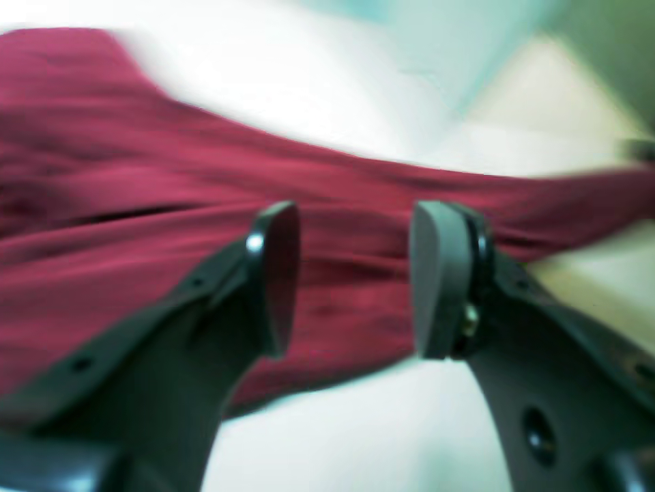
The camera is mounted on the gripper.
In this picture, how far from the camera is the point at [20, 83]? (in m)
The distance between the camera and the point at [20, 83] comes out to 0.260 m.
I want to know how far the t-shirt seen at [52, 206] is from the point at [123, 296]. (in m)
Taking depth into account, the t-shirt seen at [52, 206] and the point at [123, 296] are 0.071 m apart.
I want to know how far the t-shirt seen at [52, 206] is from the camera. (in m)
In this image, the depth of the t-shirt seen at [52, 206] is roughly 0.228 m.
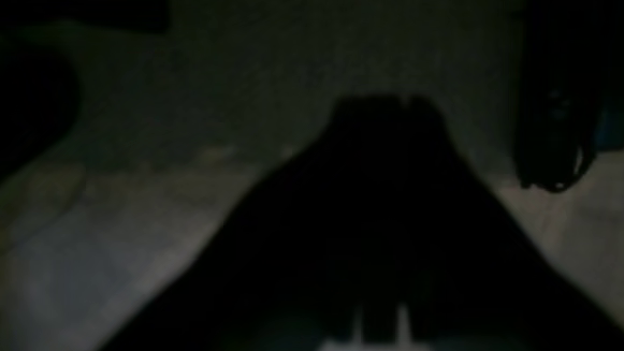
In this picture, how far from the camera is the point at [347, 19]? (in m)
The distance between the camera and the point at [347, 19] comes out to 0.680 m.
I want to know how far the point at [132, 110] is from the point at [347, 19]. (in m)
Taking depth into account, the point at [132, 110] and the point at [347, 19] are 0.316 m apart.
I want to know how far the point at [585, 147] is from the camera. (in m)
In this image, the depth of the point at [585, 147] is roughly 0.696 m.
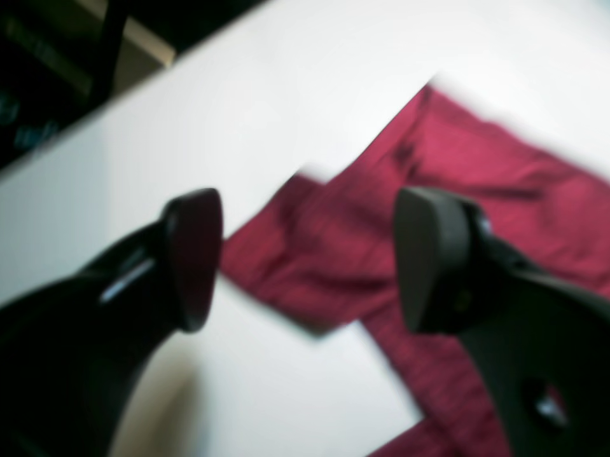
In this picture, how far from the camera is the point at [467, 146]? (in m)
The distance between the camera and the point at [467, 146] comes out to 0.299 m.
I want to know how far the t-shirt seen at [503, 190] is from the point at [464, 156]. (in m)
Taking depth into account, the t-shirt seen at [503, 190] and the point at [464, 156] are 0.044 m apart.
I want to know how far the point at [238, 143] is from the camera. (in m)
In this image, the depth of the point at [238, 143] is roughly 0.253 m.
